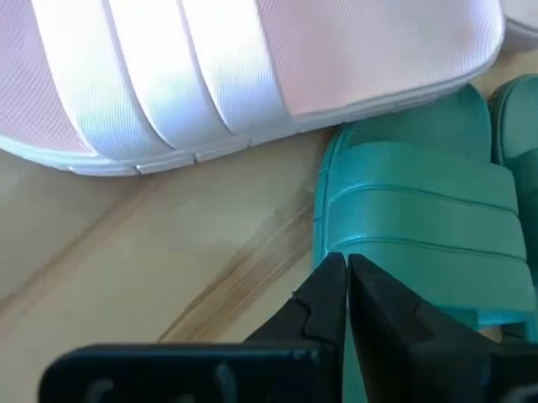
gripper has to go right for the green slide seen at (423, 213)?
a: Yes
b: No
a
Based on the wrist camera, what up or down move of the end effector aligns it with the pink slide seen at (232, 67)?
a: up by 5.7 cm
b: down by 5.7 cm
a
How far forward until the jaws are level with the green slide seen at (423, 213)?
a: 11.5 cm
b: 3.8 cm
c: 7.9 cm
d: 5.5 cm
d
How far left/right must the TCP travel to sit in line with the pink slide seen at (232, 67)?
a: right by 3.9 cm
b: left by 3.9 cm
b
Give me the range from the camera to the pink slide seen at (232, 67).
a: 26.6 cm
b: 12.7 cm
b
